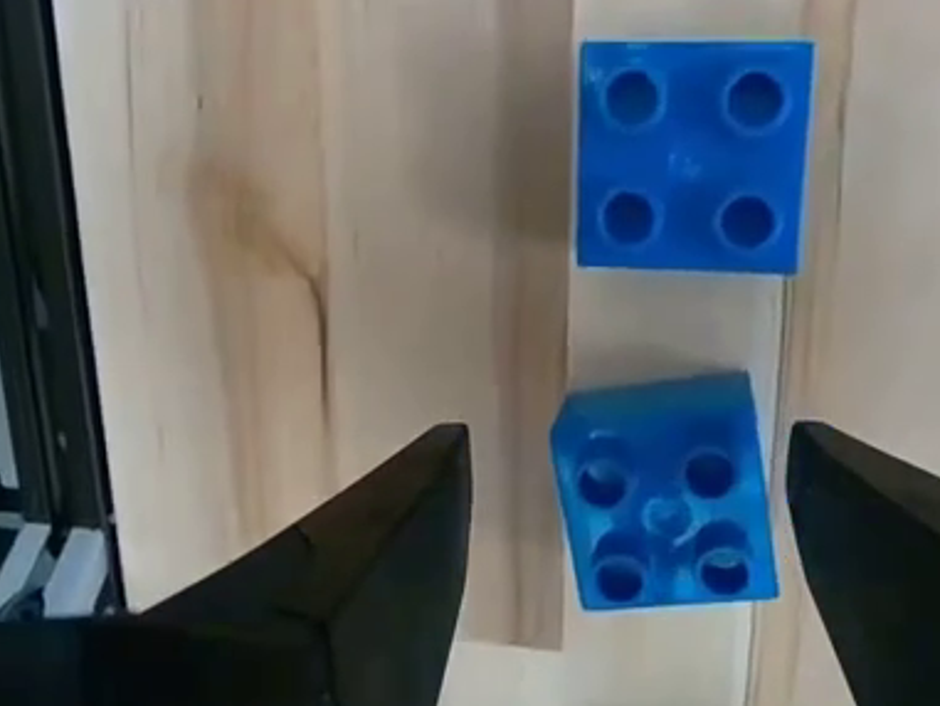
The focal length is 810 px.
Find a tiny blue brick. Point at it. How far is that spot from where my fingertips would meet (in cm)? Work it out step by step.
Where the fingertips would meet: pixel (642, 454), depth ≈ 10.9 cm
Tiny blue brick: pixel (655, 440), depth ≈ 11.9 cm
Forward = object depth - fingertip depth = 11.9 - 10.9 = 1.0 cm
Right of the fingertips ≈ 0.3 cm
Down from the fingertips ≈ 0.0 cm
Straight-line distance = √(forward² + right² + down²) = √(1.0² + 0.3² + 0.0²) = 1.0 cm
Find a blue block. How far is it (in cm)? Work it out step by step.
Position in the image: (692, 134)
Edges: (577, 151), (804, 159)
Size in the image = √((804 - 577)² + (159 - 151)²) = 227 px
Real size ≈ 3.0 cm
Depth = focal length · real size / size in the image = 810 · 3.0 / 227 = 10.7 cm
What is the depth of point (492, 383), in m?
0.143
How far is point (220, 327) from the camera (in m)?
0.149
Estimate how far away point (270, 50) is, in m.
0.136
